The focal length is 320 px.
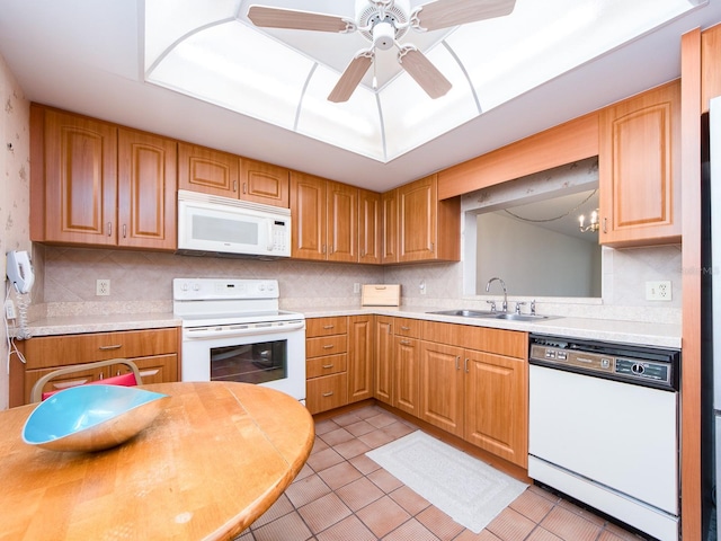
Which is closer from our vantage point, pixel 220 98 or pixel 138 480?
pixel 138 480

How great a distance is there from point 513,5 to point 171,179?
2271 mm

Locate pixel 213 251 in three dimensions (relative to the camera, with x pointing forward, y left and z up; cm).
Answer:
(245, 112, 14)

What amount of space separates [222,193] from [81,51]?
44.4 inches

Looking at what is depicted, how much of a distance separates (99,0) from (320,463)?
2539 mm

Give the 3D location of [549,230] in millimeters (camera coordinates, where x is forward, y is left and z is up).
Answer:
(5371, -3168, 671)

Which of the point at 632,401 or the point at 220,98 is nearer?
the point at 632,401

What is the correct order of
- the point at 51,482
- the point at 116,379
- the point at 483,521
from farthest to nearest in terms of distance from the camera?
1. the point at 483,521
2. the point at 116,379
3. the point at 51,482

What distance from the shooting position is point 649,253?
1.89 meters

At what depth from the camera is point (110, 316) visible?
222 centimetres

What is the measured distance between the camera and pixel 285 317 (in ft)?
8.00

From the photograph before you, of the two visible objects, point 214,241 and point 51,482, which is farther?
point 214,241

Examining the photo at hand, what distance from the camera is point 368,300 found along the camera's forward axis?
333cm

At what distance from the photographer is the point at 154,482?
60 cm

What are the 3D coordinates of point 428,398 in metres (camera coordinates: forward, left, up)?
(2.42, -0.52, -0.97)

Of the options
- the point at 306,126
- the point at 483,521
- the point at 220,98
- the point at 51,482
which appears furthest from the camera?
the point at 306,126

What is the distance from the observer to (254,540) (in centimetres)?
145

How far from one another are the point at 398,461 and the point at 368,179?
2.38 metres

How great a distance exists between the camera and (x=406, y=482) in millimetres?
1851

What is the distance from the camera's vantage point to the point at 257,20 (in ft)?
3.91

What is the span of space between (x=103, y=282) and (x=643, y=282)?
356 cm

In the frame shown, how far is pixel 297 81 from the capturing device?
2.11 metres

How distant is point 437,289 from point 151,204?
252 cm
